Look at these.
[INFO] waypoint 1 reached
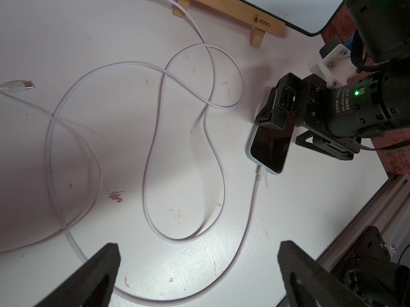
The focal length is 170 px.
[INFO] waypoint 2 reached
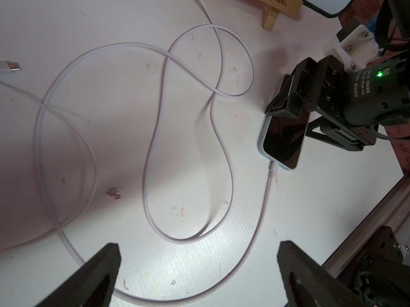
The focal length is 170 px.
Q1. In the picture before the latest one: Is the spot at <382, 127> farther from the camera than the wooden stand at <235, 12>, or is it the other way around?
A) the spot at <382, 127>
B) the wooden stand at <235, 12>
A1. B

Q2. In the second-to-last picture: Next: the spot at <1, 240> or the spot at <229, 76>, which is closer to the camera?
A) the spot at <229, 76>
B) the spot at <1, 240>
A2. B

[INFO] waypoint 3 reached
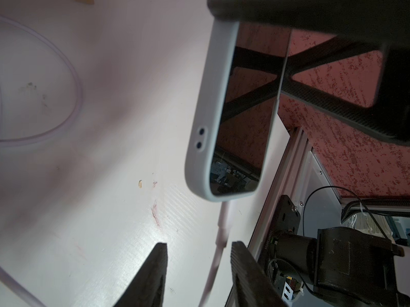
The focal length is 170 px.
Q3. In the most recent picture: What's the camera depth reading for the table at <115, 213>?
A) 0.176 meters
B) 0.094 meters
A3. A

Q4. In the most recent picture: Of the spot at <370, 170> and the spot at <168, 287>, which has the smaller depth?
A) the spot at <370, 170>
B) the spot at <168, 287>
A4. B

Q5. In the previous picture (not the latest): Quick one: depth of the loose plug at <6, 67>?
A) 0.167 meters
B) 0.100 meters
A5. A

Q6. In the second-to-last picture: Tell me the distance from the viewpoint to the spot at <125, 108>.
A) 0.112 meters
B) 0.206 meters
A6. B

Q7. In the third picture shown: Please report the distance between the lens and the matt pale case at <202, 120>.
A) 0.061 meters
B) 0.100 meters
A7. A

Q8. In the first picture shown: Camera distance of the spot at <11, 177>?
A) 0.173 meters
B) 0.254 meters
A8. A

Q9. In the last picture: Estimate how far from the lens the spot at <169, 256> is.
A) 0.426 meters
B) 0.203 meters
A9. B

